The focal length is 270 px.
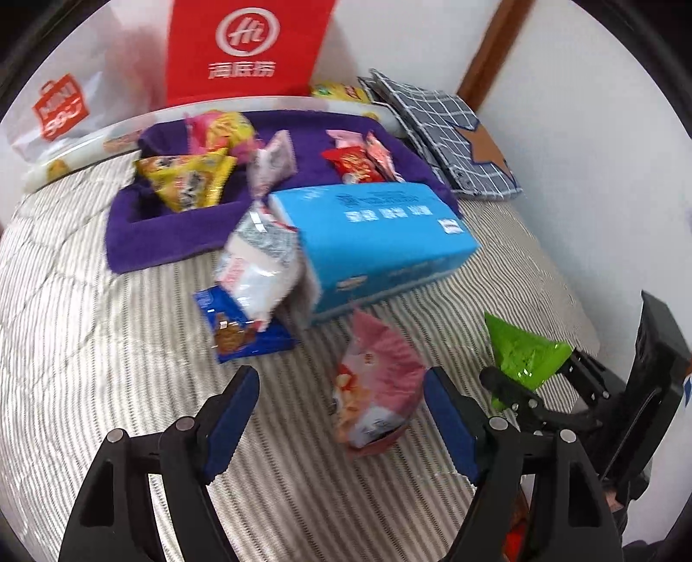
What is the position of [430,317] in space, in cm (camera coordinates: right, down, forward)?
(7.7, 1.5, 22.0)

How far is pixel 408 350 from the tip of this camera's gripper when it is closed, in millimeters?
36

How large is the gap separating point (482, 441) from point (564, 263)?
626mm

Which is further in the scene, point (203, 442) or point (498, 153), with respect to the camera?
point (498, 153)

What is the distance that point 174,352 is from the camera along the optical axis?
149 mm

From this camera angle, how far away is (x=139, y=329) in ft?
0.486

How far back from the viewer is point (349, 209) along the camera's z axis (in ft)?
0.563

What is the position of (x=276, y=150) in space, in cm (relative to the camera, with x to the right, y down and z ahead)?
(-6.2, -14.3, 21.9)

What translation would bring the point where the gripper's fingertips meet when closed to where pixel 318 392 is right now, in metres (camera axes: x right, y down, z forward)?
(-0.015, 0.024, 0.034)

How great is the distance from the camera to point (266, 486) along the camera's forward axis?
4.91 inches

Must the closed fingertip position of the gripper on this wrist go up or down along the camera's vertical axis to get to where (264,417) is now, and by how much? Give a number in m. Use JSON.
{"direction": "down", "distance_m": 0.037}

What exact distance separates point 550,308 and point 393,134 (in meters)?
0.390

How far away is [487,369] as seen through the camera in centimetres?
16.8

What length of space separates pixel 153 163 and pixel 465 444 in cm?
25.6

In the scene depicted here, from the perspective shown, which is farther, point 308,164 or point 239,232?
point 308,164

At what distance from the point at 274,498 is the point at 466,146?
1.939 ft

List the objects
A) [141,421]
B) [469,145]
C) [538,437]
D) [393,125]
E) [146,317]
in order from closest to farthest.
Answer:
1. [538,437]
2. [141,421]
3. [146,317]
4. [393,125]
5. [469,145]

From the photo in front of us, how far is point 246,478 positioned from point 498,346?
0.196m

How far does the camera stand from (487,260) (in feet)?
0.980

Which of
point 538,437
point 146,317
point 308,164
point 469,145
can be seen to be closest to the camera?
point 538,437

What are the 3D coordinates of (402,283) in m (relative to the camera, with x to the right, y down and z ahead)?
(0.045, -0.013, 0.195)

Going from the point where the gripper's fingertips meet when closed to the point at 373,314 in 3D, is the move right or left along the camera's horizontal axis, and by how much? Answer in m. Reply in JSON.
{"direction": "right", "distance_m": 0.026}

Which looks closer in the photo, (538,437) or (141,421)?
(538,437)

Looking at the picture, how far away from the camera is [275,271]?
0.151m

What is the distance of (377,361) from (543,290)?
1.098 ft

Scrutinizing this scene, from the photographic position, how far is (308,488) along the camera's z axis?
131 mm

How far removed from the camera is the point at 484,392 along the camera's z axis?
7.82 inches
